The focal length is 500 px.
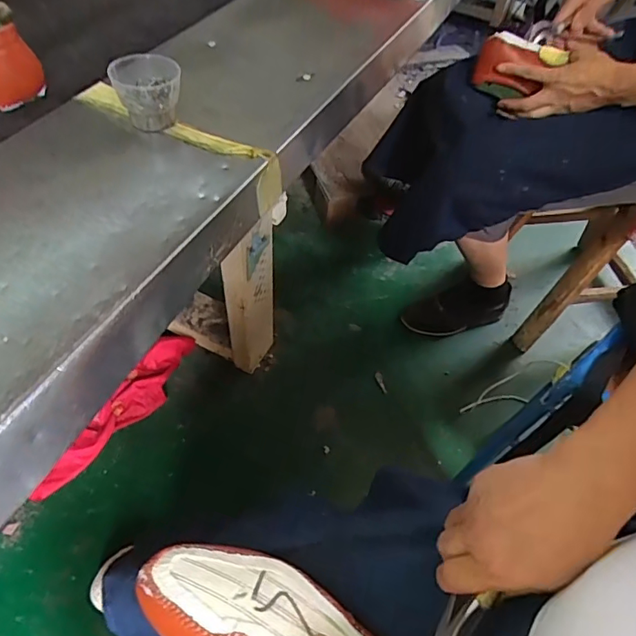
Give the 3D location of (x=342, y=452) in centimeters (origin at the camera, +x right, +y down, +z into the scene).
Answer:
(5.0, 27.7, 102.8)

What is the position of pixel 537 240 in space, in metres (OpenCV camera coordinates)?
(0.596, -0.209, 1.354)

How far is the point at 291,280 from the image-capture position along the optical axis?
49.95 inches

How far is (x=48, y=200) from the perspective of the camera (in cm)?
42.4

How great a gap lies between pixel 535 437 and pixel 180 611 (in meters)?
0.510

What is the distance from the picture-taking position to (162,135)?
1.602 ft

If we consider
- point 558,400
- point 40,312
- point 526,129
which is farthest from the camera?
point 526,129

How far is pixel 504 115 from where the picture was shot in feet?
2.888

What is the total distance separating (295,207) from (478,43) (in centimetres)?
135.3

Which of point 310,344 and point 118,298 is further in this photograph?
point 310,344

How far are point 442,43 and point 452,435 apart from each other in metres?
1.556

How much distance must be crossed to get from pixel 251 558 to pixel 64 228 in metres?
0.310

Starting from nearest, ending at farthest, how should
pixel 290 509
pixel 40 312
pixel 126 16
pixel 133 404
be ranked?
pixel 40 312, pixel 290 509, pixel 126 16, pixel 133 404

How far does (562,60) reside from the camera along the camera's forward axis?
2.709 feet

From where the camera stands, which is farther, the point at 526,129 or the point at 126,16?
the point at 526,129

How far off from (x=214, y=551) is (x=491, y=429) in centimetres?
78.3

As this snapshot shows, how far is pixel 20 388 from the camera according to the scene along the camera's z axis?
0.324 m

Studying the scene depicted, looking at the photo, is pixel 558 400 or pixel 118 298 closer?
pixel 118 298

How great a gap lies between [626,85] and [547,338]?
67.3cm

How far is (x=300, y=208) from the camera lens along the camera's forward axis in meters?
1.467

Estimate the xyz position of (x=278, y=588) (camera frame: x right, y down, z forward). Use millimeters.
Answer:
(-30, 210, 387)

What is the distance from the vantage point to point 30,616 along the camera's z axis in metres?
0.831

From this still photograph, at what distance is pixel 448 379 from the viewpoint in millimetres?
1154
